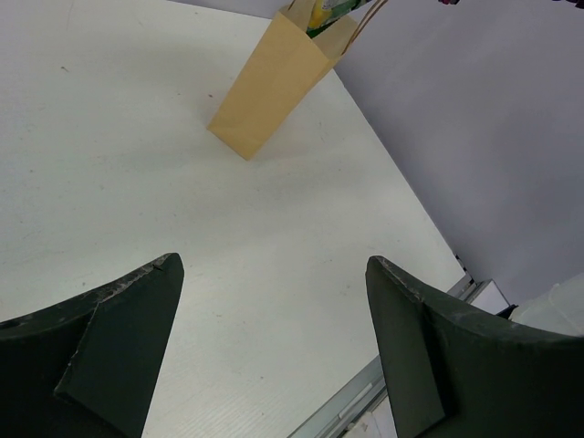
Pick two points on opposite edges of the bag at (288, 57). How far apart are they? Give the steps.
True size ≈ 8.5 cm
Edge pixels: (262, 37), (318, 81)
Size in the image = √((318 - 262)² + (81 - 37)²) = 71 px
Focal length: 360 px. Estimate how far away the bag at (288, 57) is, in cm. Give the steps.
Depth = focal length × true size / size in the image = 360 × 8.5 / 71 = 43.1 cm
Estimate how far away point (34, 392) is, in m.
0.065
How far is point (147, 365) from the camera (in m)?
0.115
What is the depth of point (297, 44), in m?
0.413
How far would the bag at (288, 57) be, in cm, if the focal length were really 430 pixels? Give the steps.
Depth = focal length × true size / size in the image = 430 × 8.5 / 71 = 51.5 cm
